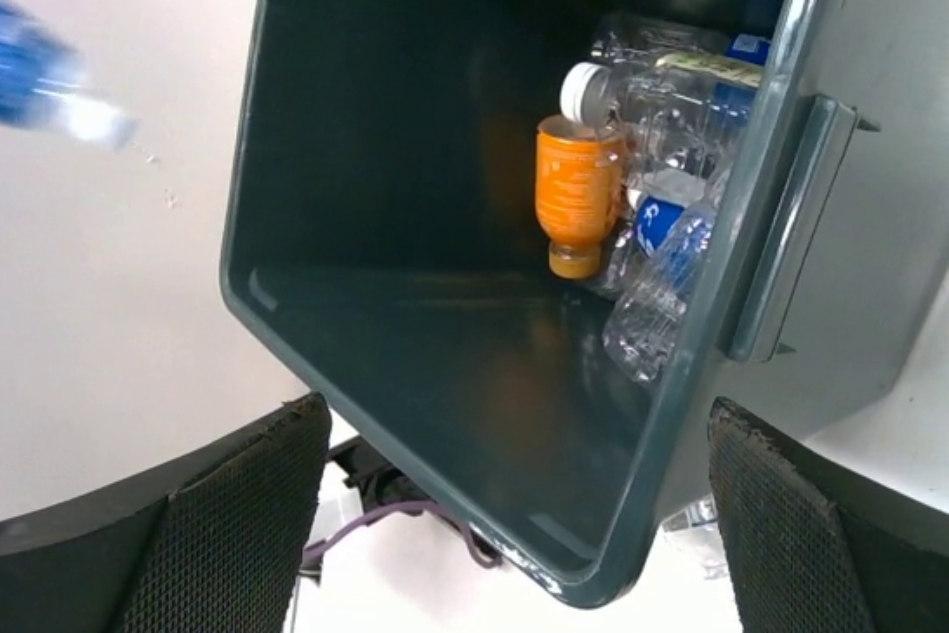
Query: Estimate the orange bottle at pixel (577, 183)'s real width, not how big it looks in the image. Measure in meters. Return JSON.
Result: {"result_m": 0.060}
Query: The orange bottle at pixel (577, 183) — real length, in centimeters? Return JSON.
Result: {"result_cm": 11.9}
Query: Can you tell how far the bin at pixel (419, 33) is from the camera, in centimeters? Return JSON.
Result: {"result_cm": 41.9}
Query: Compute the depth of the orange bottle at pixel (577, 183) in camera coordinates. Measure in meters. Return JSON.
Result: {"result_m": 0.475}
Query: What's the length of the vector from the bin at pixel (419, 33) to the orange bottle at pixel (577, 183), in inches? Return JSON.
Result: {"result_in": 5.5}
